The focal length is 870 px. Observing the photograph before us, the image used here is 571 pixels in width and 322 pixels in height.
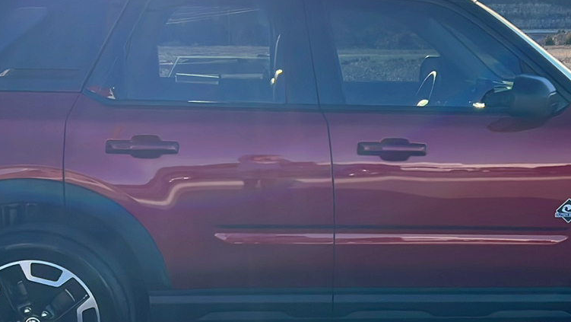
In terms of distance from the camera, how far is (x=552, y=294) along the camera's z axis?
392cm

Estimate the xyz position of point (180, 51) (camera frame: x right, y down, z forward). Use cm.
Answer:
(-49, -52, 414)

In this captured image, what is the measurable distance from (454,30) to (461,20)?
0.21 ft

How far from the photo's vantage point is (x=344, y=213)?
3801 millimetres

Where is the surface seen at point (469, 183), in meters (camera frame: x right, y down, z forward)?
(0.81, 0.10, 3.80)

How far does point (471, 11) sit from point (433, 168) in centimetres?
80

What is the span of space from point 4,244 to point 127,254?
1.70 feet

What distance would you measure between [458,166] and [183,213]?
3.99 feet

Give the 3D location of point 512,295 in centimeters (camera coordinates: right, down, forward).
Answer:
(103, 61, 392)

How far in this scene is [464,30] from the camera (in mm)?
4056

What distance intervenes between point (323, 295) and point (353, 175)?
56 centimetres

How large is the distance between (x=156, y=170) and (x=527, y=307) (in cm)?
177

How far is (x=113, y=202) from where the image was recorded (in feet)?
12.5

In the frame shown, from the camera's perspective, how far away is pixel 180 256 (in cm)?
385

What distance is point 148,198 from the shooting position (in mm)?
3796

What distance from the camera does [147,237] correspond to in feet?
12.5

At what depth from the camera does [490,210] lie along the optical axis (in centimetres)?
383

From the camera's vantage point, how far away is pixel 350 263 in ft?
12.6
